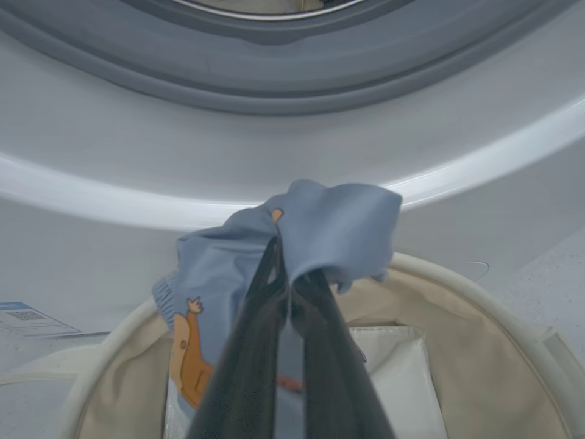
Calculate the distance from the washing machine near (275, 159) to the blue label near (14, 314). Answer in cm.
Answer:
29.5 centimetres
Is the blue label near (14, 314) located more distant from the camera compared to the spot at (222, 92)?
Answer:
yep
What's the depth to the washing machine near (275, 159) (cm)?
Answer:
That's 18.1 centimetres.
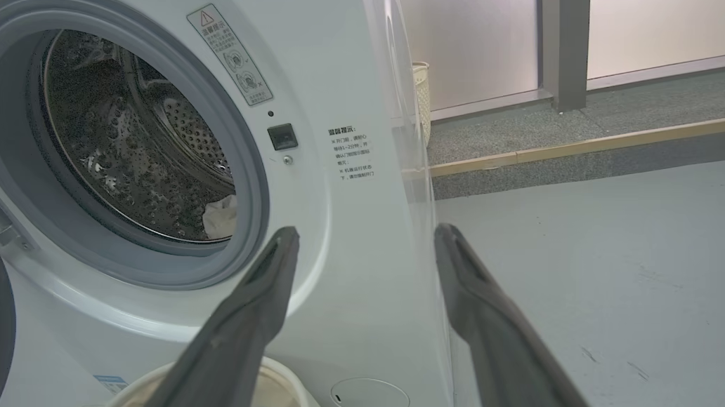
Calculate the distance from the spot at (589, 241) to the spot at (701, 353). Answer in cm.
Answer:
28.9 centimetres
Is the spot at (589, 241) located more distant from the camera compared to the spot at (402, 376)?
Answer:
yep
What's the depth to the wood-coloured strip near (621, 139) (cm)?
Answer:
That's 86.6 centimetres.
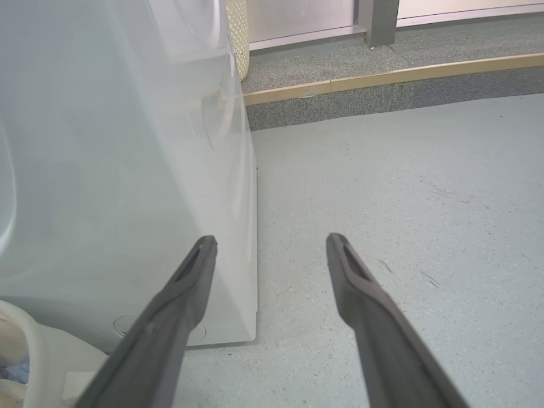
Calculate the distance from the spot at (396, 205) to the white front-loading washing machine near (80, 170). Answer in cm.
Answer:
54.4 centimetres
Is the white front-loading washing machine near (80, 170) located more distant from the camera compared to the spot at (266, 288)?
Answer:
nope
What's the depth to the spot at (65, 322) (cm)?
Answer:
That's 31.3 centimetres.
